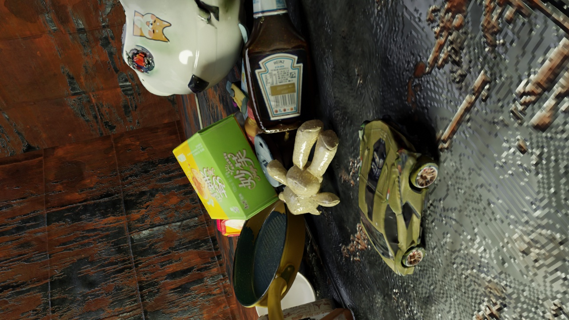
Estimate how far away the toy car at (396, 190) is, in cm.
35.4
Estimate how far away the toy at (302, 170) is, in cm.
52.2
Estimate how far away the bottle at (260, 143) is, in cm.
67.7
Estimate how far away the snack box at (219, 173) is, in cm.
71.8
